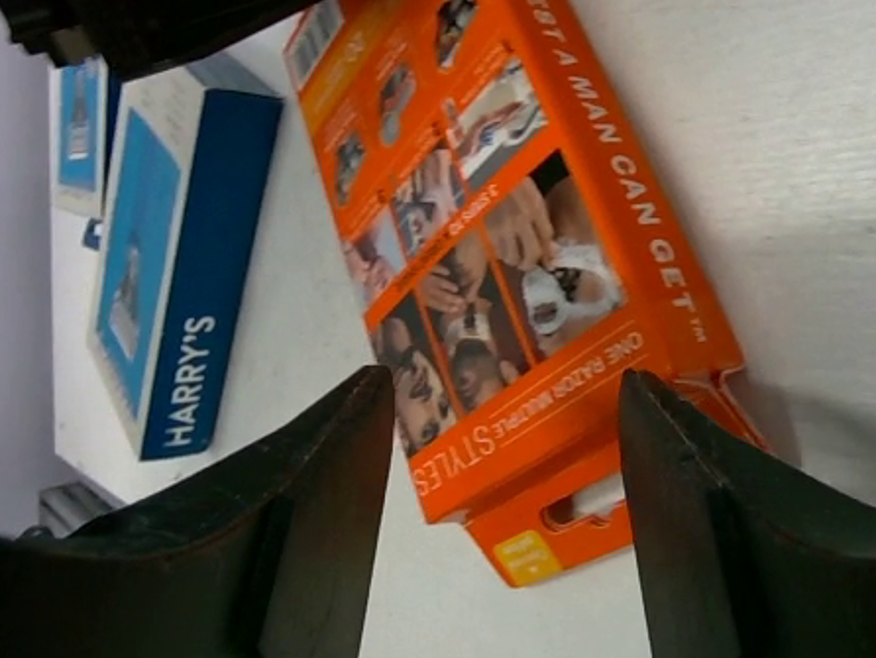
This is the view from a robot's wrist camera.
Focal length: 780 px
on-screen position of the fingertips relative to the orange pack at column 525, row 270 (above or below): below
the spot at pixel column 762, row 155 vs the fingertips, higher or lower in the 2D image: higher
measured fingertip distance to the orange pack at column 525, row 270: 0.038 m
